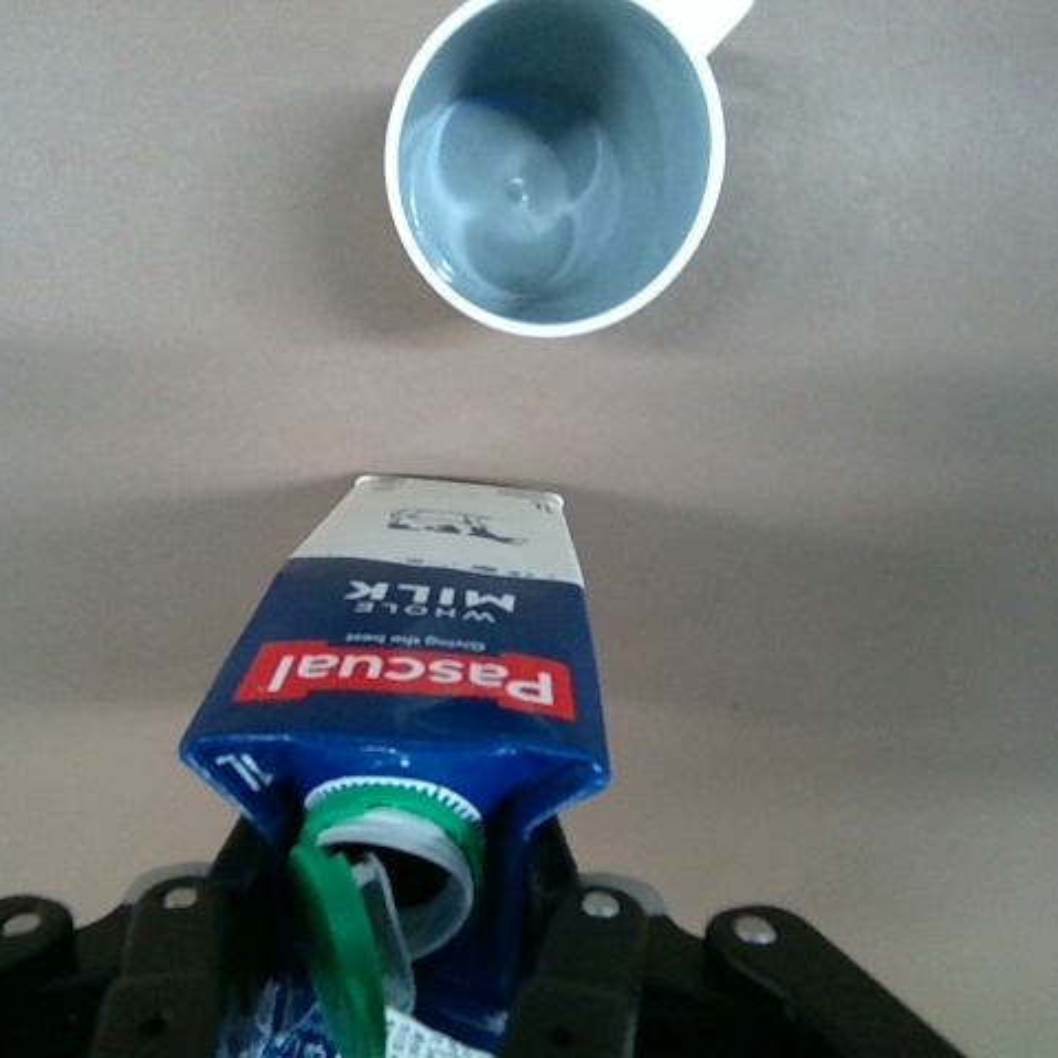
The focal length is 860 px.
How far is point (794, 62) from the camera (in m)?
0.281
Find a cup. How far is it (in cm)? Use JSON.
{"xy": [554, 166], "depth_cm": 28.9}
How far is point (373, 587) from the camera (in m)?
0.186
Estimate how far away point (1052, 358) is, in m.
0.313
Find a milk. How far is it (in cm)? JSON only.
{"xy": [408, 662], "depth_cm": 15.2}
